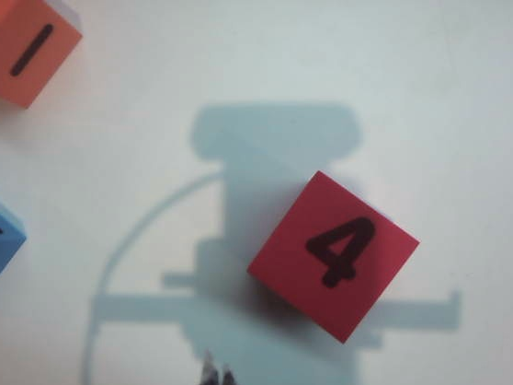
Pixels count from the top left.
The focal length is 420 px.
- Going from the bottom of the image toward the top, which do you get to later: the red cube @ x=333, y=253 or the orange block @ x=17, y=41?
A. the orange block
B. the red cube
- A
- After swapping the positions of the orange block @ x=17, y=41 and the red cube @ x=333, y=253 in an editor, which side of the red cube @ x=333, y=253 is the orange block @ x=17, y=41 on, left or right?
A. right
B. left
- A
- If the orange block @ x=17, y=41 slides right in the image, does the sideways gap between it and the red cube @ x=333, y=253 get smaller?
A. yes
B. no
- A
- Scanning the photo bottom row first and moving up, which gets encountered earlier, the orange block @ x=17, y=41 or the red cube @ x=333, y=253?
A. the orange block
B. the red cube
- B
